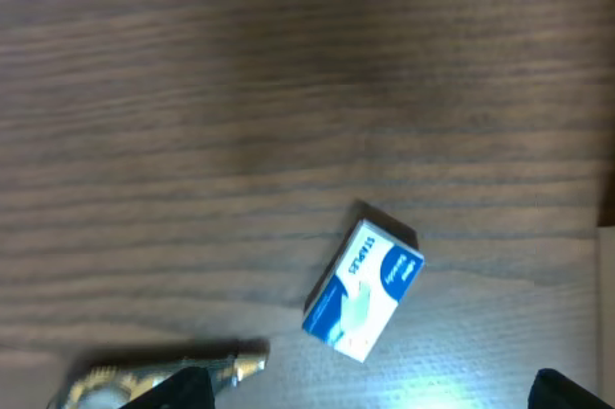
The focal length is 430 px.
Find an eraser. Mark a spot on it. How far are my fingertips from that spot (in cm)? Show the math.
Where the fingertips would meet: pixel (363, 391), depth ≈ 9.5 cm
Eraser: pixel (378, 265), depth ≈ 17.7 cm
Ahead = object depth - fingertip depth = 17.7 - 9.5 = 8.2 cm
Right of the fingertips ≈ 0.5 cm
Down from the fingertips ≈ -2.3 cm
Total distance = sqrt(ahead^2 + right^2 + down^2) = sqrt(8.2^2 + 0.5^2 + (-2.3)^2) = 8.5 cm
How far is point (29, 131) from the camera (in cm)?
18.0
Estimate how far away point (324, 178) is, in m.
0.19
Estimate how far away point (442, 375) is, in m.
0.20
